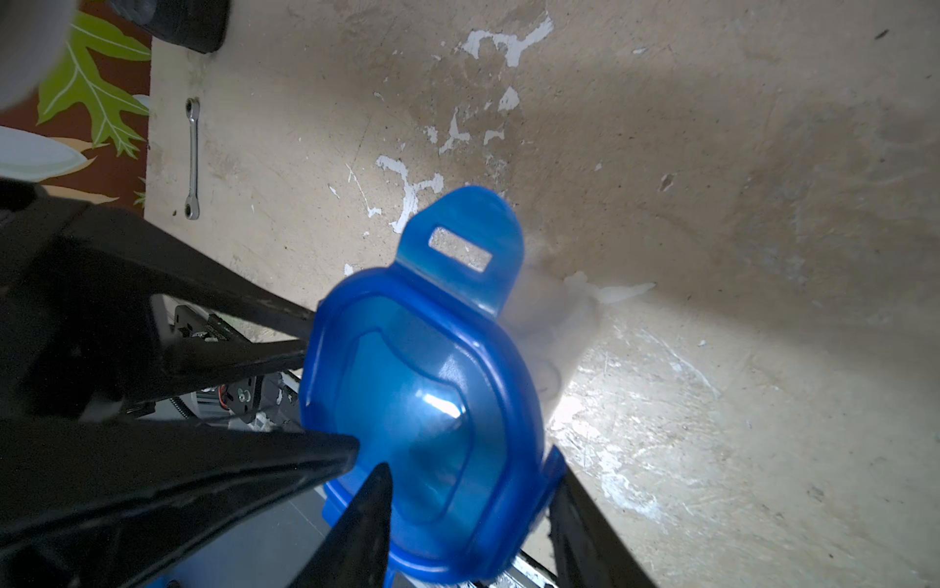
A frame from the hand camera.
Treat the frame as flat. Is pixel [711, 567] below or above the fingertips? In the frame, pixel [711, 567] is below the fingertips.
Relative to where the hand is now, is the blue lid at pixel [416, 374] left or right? For the blue lid at pixel [416, 374], it's left.
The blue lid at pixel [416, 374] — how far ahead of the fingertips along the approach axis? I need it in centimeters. 0.8 cm from the fingertips.
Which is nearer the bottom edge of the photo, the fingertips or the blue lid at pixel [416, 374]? The fingertips are nearer the bottom of the photo than the blue lid at pixel [416, 374].
